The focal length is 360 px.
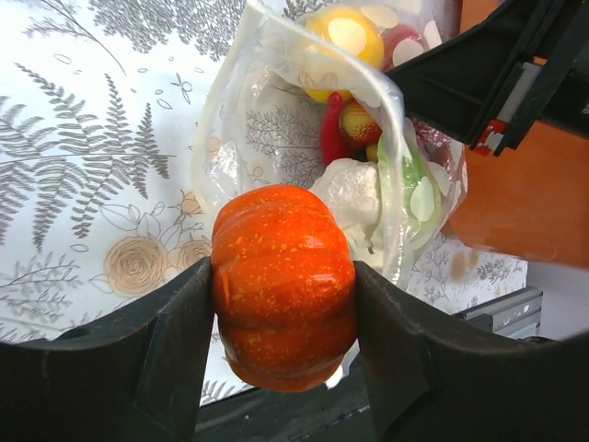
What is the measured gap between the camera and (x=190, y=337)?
0.106m

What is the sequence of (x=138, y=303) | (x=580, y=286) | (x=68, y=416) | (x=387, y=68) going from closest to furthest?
(x=68, y=416)
(x=138, y=303)
(x=387, y=68)
(x=580, y=286)

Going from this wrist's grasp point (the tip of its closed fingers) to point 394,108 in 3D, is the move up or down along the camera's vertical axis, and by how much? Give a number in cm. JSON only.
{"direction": "up", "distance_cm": 8.5}

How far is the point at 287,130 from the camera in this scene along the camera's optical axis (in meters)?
0.297

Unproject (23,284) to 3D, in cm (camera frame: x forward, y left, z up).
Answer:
(20.1, 14.9, -3.4)

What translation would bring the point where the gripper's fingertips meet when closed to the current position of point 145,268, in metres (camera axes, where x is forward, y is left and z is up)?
(0.090, 0.093, -0.011)

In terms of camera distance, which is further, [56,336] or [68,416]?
[56,336]

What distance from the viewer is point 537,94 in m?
0.176

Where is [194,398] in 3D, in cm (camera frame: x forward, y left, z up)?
(11.2, 2.9, -5.4)

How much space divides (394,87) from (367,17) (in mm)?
59

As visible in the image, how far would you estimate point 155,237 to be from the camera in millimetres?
242

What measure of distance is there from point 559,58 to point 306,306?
6.51 inches

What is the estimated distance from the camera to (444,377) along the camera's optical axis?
0.060 metres

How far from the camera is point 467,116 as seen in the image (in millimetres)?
213

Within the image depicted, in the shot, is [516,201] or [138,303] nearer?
[138,303]

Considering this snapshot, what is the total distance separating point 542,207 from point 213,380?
1.045ft

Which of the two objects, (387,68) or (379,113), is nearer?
(379,113)

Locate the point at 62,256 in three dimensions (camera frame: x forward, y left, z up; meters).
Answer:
(0.211, 0.133, -0.019)

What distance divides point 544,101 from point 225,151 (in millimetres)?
195

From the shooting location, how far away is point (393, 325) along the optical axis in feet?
0.291

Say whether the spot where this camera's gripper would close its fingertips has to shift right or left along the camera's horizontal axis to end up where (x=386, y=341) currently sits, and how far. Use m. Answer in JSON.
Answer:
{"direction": "right", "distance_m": 0.028}

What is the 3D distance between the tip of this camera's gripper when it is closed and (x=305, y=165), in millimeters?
177

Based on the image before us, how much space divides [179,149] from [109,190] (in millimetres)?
53

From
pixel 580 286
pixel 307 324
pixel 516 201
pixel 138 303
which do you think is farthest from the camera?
pixel 580 286

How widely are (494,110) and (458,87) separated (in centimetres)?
3.2

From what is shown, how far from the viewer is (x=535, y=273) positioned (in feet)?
2.156

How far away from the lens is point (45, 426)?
0.049 m
